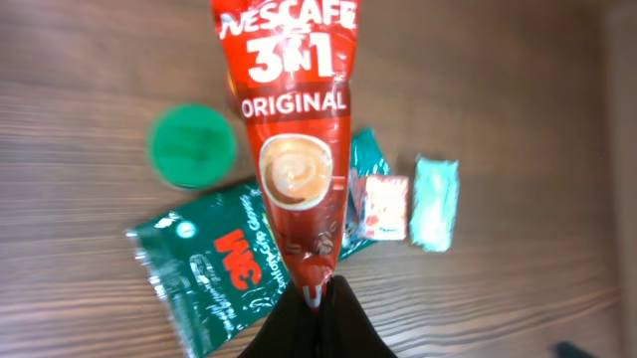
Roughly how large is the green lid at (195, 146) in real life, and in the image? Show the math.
True size ≈ 6.5 cm
Edge pixels: (147, 146), (236, 146)
Apparent size = 236 − 147 = 89 px
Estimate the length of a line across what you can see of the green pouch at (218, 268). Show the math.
True size ≈ 13.6 cm
Edge pixels: (189, 203), (245, 327)
Apparent size = √((245 − 189)² + (327 − 203)²) = 136 px
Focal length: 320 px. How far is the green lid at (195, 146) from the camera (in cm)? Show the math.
Distance = focal length × true size / apparent size = 320 × 6.5 / 89 = 23.4 cm
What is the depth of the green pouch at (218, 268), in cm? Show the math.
Distance = focal length × true size / apparent size = 320 × 13.6 / 136 = 32.0 cm
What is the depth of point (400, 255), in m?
0.44
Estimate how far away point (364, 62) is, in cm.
43.6
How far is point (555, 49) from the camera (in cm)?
64.9
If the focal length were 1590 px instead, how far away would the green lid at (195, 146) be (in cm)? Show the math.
Distance = focal length × true size / apparent size = 1590 × 6.5 / 89 = 116.1 cm
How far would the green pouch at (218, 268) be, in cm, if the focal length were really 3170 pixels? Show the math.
Distance = focal length × true size / apparent size = 3170 × 13.6 / 136 = 317.0 cm
